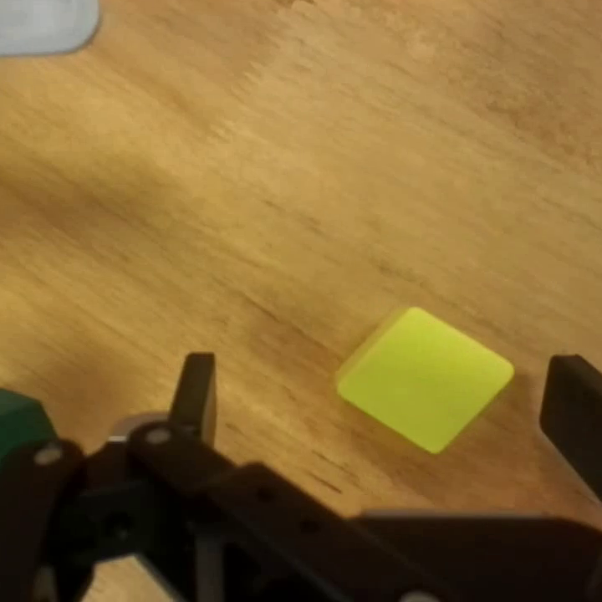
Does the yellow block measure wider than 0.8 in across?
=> Yes
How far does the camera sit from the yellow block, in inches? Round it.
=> 6
